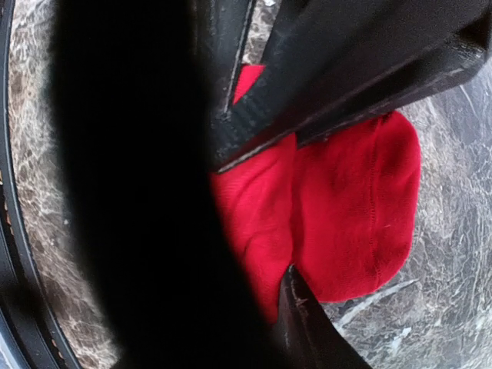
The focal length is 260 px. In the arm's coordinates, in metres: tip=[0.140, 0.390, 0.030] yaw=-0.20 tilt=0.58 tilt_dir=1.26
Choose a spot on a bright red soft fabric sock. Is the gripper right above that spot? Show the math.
Bright red soft fabric sock: pixel (328, 207)
Spot straight below the gripper: (241, 279)
Offset right in the image ≈ 0.032 m
Offset up in the image ≈ 0.022 m
Image right, in the arm's axes = (cos(yaw), sin(yaw)) = (cos(-0.20), sin(-0.20)) = (0.980, -0.199)
Image up, in the arm's axes = (-sin(yaw), cos(yaw)) = (0.199, 0.980)
Move = offset right × image right + offset up × image up = 0.032 × (0.980, -0.199) + 0.022 × (0.199, 0.980) = (0.036, 0.015) m
Goal = tip + move = (0.140, 0.390) + (0.036, 0.015) = (0.176, 0.405) m
Length of the move = √(0.036² + 0.015²) = 0.039 m
Lined up (within 0.02 m)? 0.039 ≥ 0.02, so no
